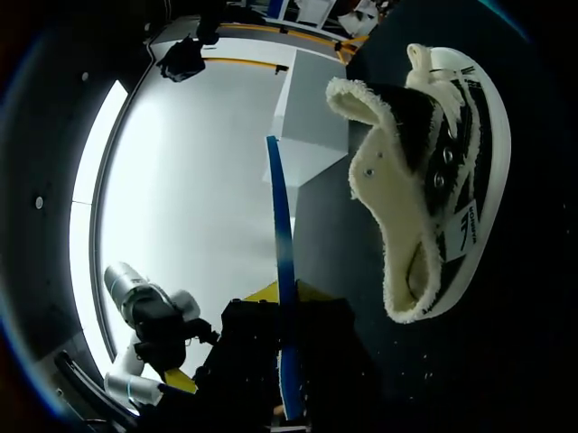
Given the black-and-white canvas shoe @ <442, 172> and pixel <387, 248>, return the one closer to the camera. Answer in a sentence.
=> The black-and-white canvas shoe @ <442, 172> is closest.
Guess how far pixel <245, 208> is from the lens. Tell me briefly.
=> 1488 millimetres, roughly.
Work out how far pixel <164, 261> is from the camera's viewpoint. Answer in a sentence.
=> The depth is 1317 millimetres.
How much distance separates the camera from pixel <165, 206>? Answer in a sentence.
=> Its depth is about 1340 millimetres.
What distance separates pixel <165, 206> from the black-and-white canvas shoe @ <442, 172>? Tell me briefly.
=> Around 1681 millimetres.
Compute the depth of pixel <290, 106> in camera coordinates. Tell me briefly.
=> Around 342 millimetres.
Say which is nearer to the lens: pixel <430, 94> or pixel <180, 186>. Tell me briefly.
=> Pixel <430, 94>, I think.
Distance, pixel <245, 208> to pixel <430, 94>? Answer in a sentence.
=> The distance is about 1480 millimetres.
